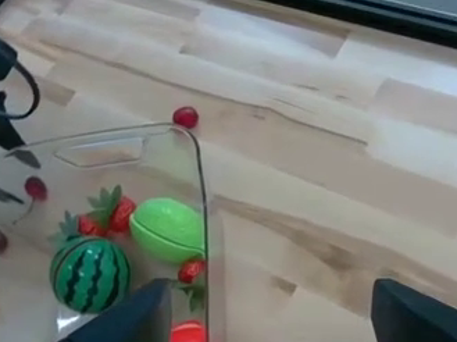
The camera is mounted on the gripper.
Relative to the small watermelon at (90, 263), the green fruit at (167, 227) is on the right in the image.
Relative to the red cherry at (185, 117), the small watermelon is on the left in the image.
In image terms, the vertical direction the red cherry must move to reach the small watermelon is down.
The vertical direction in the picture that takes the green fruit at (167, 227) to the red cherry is up.
